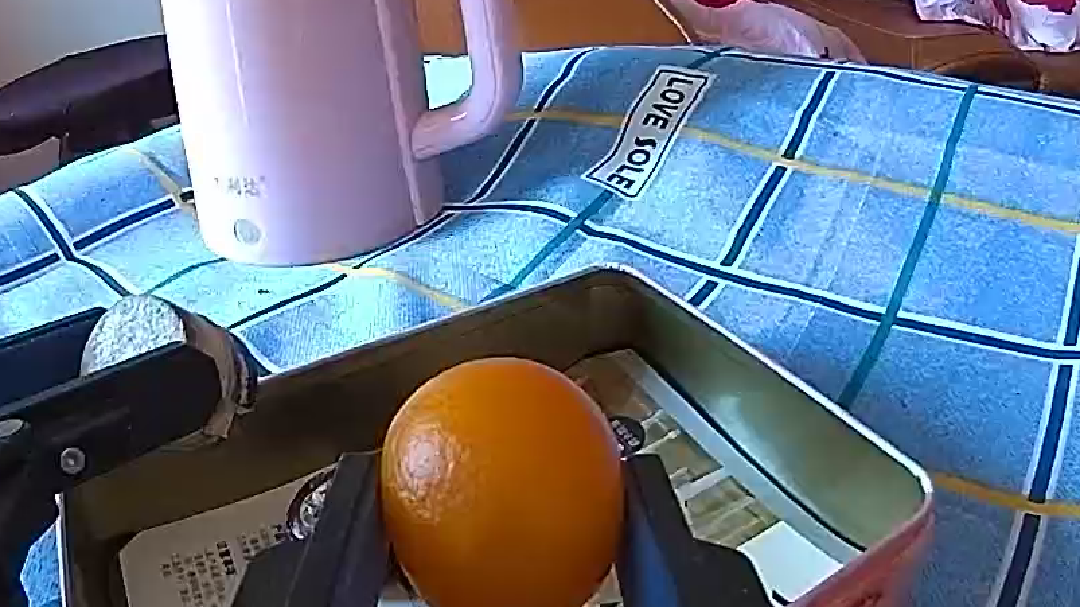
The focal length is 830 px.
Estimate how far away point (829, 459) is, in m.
0.213
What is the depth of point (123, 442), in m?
0.140
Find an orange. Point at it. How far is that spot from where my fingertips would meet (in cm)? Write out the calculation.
Where the fingertips would meet: at (499, 491), depth ≈ 12.9 cm
Orange: at (500, 481), depth ≈ 10.1 cm
Ahead = object depth − fingertip depth = 10.1 − 12.9 = -2.8 cm
Right of the fingertips ≈ 0.0 cm
Down from the fingertips ≈ -0.9 cm
Total distance = √(ahead² + right² + down²) = √((-2.8)² + 0.0² + (-0.9)²) = 2.9 cm
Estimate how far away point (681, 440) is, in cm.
26.3
